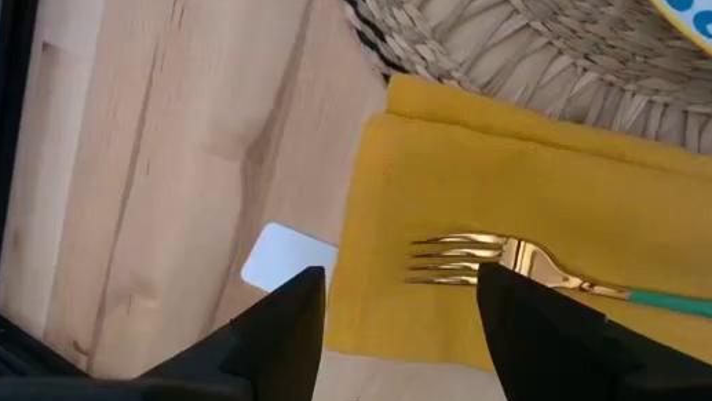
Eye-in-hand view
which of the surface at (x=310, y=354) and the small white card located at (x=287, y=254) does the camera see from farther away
The small white card located at (x=287, y=254), by depth.

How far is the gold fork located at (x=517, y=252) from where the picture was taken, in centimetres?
19.3 cm.

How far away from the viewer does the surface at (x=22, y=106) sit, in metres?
It's 0.308 m away.

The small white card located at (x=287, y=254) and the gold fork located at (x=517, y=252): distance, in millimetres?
It's about 122 mm.

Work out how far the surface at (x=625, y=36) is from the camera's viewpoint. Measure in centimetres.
17.4 cm from the camera.

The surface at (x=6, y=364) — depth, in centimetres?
Roughly 33.2 cm.

